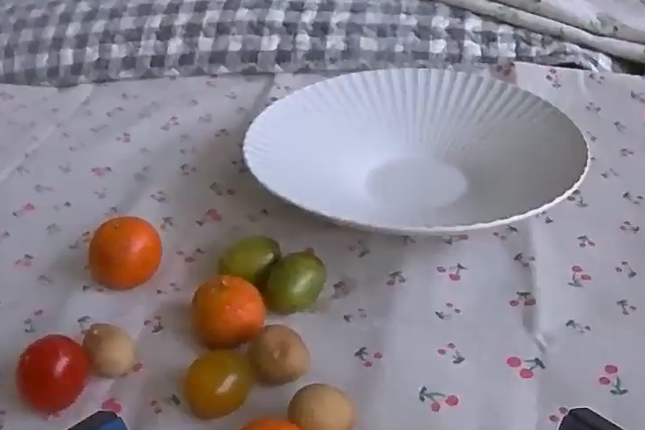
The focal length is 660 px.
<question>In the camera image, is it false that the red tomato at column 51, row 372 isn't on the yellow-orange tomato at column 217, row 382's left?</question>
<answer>yes</answer>
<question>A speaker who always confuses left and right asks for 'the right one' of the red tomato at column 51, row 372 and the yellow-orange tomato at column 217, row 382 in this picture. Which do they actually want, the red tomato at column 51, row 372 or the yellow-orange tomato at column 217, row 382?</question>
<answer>the red tomato</answer>
